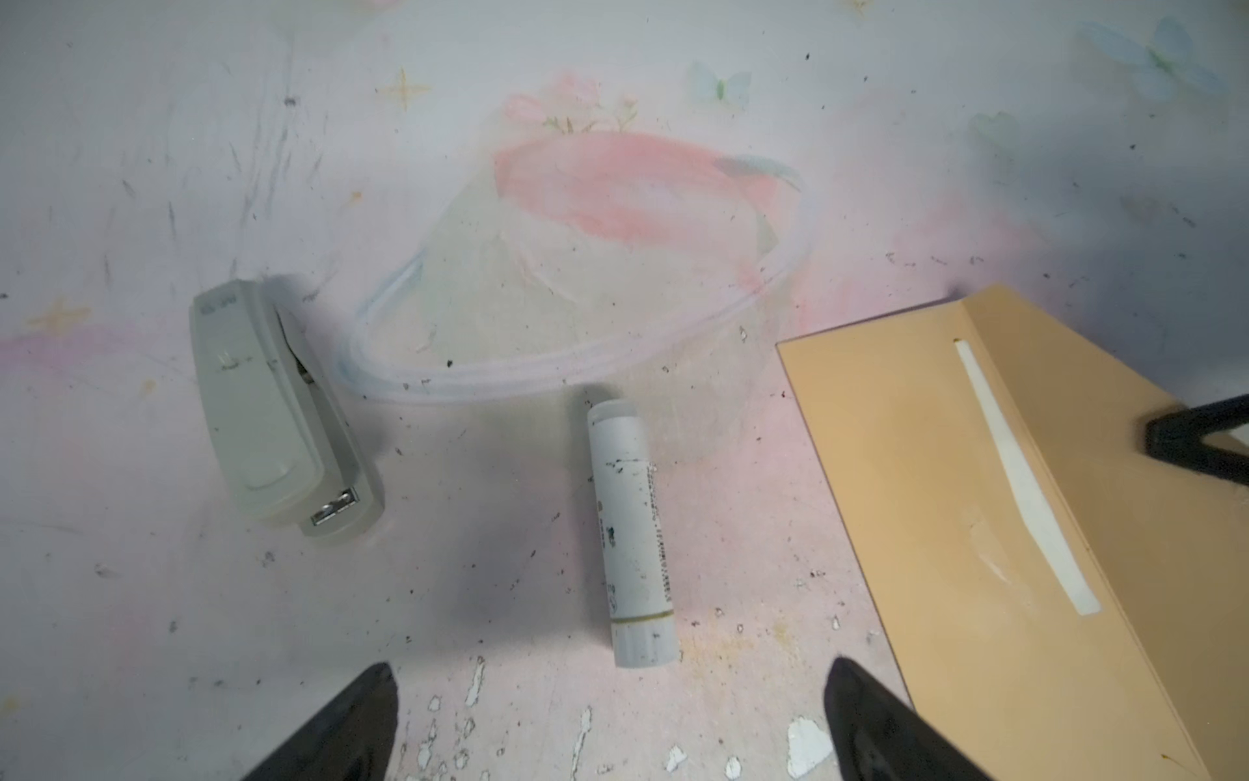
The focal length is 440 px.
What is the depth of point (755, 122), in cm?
27.9
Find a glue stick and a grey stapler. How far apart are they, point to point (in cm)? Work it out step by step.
Glue stick: at (631, 528), depth: about 17.2 cm
Grey stapler: at (277, 418), depth: about 15.0 cm
Difference across the image: about 12.9 cm
Depth difference = 17.2 - 15.0 = 2.2 cm
Distance = sqrt(difference across the image^2 + depth difference^2) = sqrt(12.9^2 + 2.2^2) = 13.1 cm
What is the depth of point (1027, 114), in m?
0.308
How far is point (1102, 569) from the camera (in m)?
0.210
